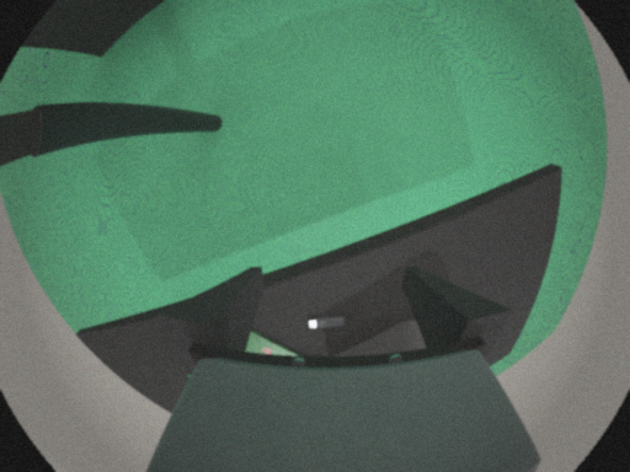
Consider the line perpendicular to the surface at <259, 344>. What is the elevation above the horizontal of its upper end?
~72°
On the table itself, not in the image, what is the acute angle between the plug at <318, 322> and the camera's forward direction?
~89°
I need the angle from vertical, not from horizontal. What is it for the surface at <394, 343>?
~0°
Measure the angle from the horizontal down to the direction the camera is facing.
~64°
